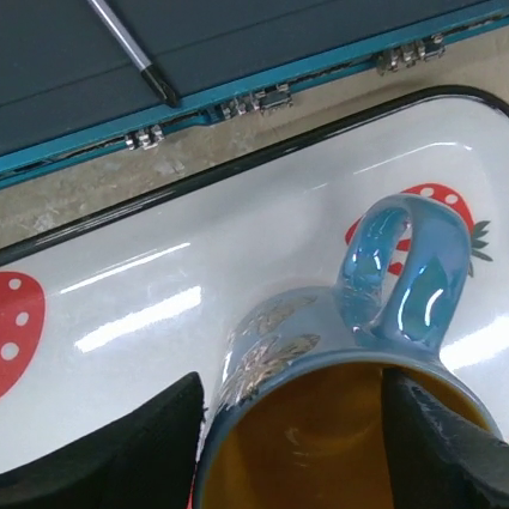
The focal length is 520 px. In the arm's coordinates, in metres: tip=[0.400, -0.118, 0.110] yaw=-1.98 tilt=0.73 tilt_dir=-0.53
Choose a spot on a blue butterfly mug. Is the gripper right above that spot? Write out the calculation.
Blue butterfly mug: at (334, 347)
Where the gripper would land: (284, 325)
Offset right in the picture ~ 0.009 m
Offset up in the picture ~ 0.013 m (measured in the arm's xy plane; from this camera angle, the point appears below the landing spot)
Picture right, in the arm's axes = (cos(yaw), sin(yaw)) = (cos(-1.98), sin(-1.98)) = (-0.398, -0.917)
Picture up, in the arm's axes = (-sin(yaw), cos(yaw)) = (0.917, -0.398)
Move = offset right * picture right + offset up * picture up = 0.009 * (-0.398, -0.917) + 0.013 * (0.917, -0.398) = (0.008, -0.013) m
New position = tip + move = (0.400, -0.118) + (0.008, -0.013) = (0.408, -0.131) m
Length of the move = sqrt(0.008**2 + (-0.013)**2) = 0.015 m
Lined up (within 0.02 m)? 0.015 < 0.02, so yes
